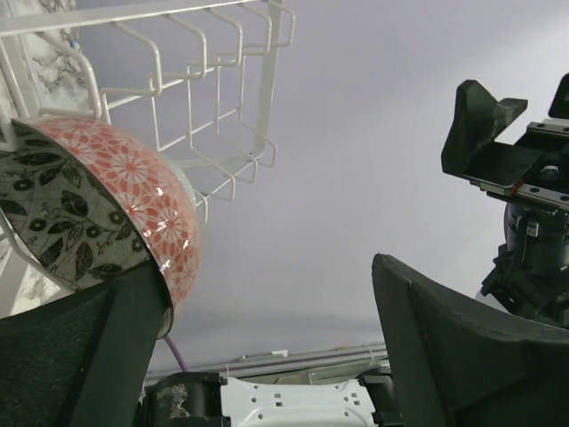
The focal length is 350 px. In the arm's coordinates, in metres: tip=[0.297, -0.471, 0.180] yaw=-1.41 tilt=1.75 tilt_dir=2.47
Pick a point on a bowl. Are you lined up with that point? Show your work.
Bowl: pixel (93, 202)
Where the gripper would land if it went straight down: (186, 267)
Offset right in the picture: about -0.076 m
Offset up in the picture: about -0.021 m, ignoring height (the point only appears above the landing spot because of the viewpoint)
Picture right, in the arm's axes = (cos(yaw), sin(yaw)) = (cos(-1.41), sin(-1.41)) = (0.160, -0.987)
Picture up, in the arm's axes = (-sin(yaw), cos(yaw)) = (0.987, 0.160)
Move = offset right * picture right + offset up * picture up = -0.076 * (0.160, -0.987) + (-0.021) * (0.987, 0.160) = (-0.033, 0.072) m
New position = tip + move = (0.297, -0.471) + (-0.033, 0.072) = (0.264, -0.399) m
Length of the move = sqrt((-0.033)^2 + 0.072^2) = 0.079 m
Lined up (within 0.02 m)? 0.079 >= 0.02, so no
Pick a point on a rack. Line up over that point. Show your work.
Rack: pixel (210, 184)
Where the gripper would land if it went straight down: (186, 267)
Offset right in the picture: about -0.449 m, ignoring height (the point only appears right of the landing spot because of the viewpoint)
Offset up in the picture: about -0.011 m, ignoring height (the point only appears above the landing spot because of the viewpoint)
Picture right, in the arm's axes = (cos(yaw), sin(yaw)) = (cos(-1.41), sin(-1.41)) = (0.160, -0.987)
Picture up, in the arm's axes = (-sin(yaw), cos(yaw)) = (0.987, 0.160)
Move = offset right * picture right + offset up * picture up = -0.449 * (0.160, -0.987) + (-0.011) * (0.987, 0.160) = (-0.083, 0.441) m
New position = tip + move = (0.297, -0.471) + (-0.083, 0.441) = (0.214, -0.030) m
Length of the move = sqrt((-0.083)^2 + 0.441^2) = 0.449 m
Lined up already (within 0.02 m)? 0.449 >= 0.02, so no
